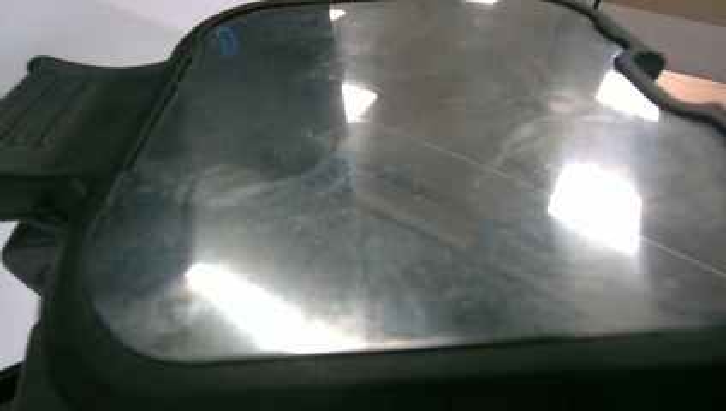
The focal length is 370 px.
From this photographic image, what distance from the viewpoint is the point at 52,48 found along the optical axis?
25.2cm

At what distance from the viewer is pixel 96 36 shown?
26.2 centimetres

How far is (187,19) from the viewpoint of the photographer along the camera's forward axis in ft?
0.91

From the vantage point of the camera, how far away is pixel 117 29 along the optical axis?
26.8cm

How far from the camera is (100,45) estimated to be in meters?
0.25
